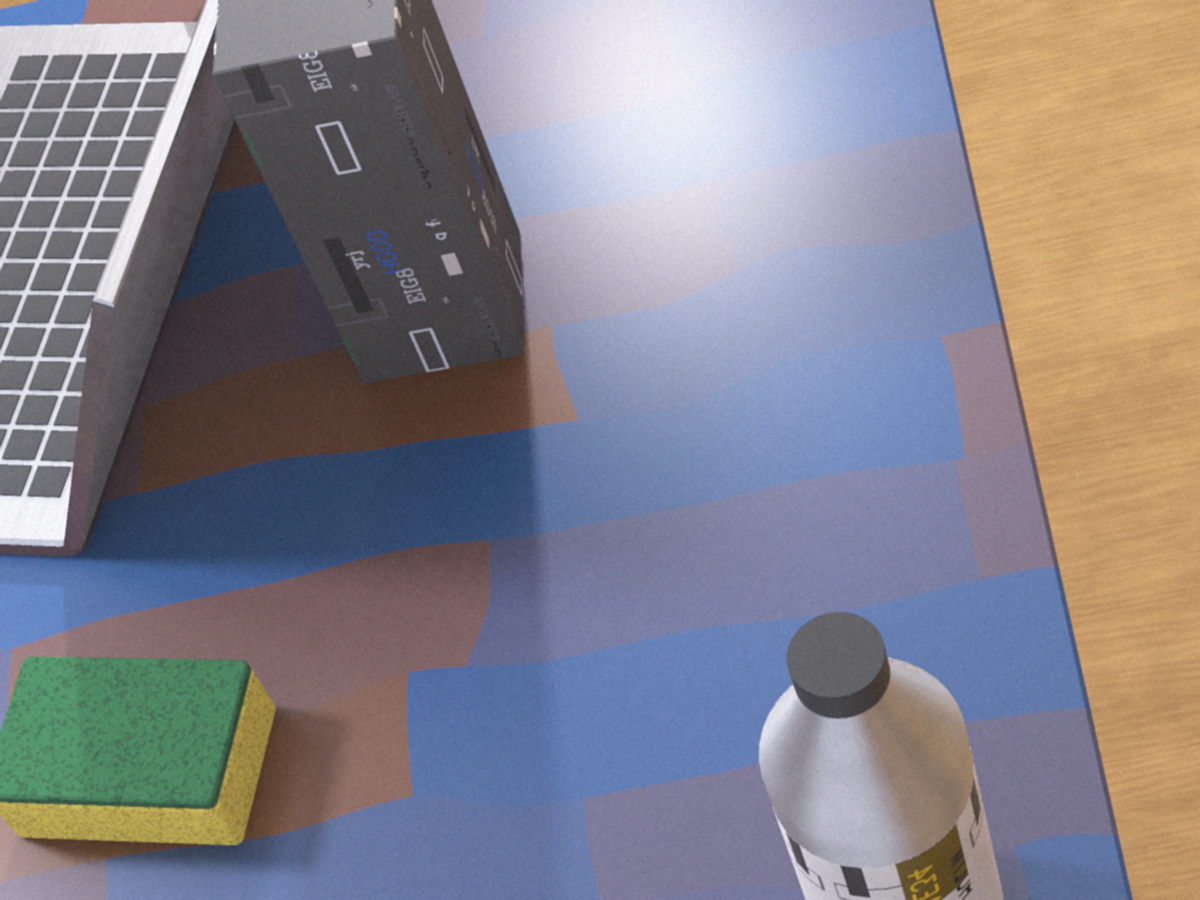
how far away is the sponge seen at 133,749 from the camera in this shot
Use a full sentence.
The camera sees the sponge seen at 133,749 at a depth of 100.6 centimetres.
Report the depth value at the box seen at 378,176. Use a full sentence.
The picture puts the box seen at 378,176 at a depth of 103.1 centimetres.
i need the depth for the bottle seen at 873,774
Use a full sentence.
The bottle seen at 873,774 appears at a camera distance of 79.8 centimetres.
Can you tell how far point 575,17 is from the camera? Tell me briefly.
The range from the camera to point 575,17 is 124.3 centimetres.
Compute the norm of the vector from the sponge seen at 133,749 to the bottle seen at 873,774. Use a full sentence.
distance from the sponge seen at 133,749 to the bottle seen at 873,774 is roughly 33.8 centimetres
From the camera, how far is point 778,857? Tell me briefly.
In camera coordinates, point 778,857 has a depth of 95.8 centimetres.
